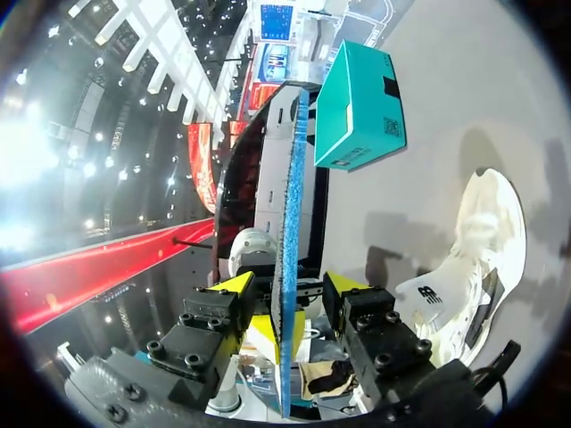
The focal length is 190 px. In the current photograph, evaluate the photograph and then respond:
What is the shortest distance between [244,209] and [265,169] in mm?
655

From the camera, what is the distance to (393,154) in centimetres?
40.7

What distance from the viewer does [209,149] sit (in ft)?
17.88

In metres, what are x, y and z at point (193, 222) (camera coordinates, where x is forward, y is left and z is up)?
(5.448, 3.059, -0.550)

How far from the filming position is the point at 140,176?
4.04 metres

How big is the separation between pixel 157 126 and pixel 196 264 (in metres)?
4.52

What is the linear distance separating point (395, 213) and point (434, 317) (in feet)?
1.12

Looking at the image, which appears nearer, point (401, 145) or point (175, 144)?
point (401, 145)

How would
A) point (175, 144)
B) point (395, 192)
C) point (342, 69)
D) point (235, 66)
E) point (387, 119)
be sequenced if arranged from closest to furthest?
point (387, 119), point (395, 192), point (342, 69), point (175, 144), point (235, 66)

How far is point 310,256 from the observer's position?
2.63 m

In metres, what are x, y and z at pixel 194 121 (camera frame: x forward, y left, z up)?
(5.517, 3.277, 2.889)

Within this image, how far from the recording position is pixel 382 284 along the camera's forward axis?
1.327 feet

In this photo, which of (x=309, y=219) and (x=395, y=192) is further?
(x=309, y=219)

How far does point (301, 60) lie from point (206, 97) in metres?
3.50

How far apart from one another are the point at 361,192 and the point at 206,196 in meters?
5.68

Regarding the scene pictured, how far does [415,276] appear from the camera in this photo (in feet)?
0.96

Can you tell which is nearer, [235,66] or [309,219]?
[309,219]

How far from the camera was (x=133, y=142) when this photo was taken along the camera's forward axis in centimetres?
362.7

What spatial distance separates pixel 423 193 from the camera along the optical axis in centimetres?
29.9

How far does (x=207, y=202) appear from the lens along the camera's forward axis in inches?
216.94

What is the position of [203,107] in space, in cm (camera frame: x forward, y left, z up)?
(548.3, 298.6, 340.4)

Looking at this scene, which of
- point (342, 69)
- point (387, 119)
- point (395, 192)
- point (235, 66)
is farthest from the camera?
point (235, 66)

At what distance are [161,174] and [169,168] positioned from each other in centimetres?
37.4
